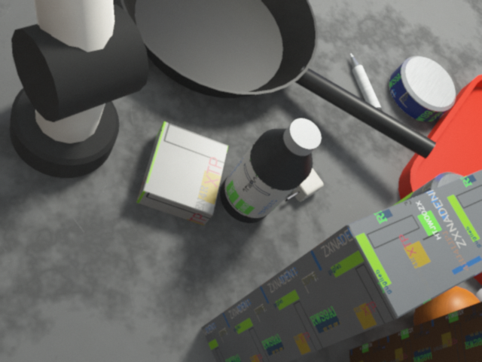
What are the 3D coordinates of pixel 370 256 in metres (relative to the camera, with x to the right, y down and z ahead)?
(0.071, 0.041, 0.326)

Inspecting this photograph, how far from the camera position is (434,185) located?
0.565 m

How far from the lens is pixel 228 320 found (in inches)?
19.26

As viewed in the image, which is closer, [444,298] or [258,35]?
[444,298]

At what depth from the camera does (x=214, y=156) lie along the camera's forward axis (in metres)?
0.595

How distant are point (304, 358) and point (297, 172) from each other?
0.602ft

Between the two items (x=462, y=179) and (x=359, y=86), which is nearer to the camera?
(x=462, y=179)

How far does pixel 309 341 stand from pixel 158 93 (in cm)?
34.4

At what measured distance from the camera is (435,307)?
58.9cm

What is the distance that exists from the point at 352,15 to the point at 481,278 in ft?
1.271

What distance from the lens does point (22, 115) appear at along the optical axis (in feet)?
1.734

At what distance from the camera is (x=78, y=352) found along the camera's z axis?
49.3cm

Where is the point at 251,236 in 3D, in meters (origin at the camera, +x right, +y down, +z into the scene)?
(0.011, 0.057, 0.605)

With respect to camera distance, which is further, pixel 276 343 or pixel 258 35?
pixel 258 35

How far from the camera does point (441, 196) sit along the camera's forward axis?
1.202 feet

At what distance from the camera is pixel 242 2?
741mm

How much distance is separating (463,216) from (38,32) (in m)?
0.322
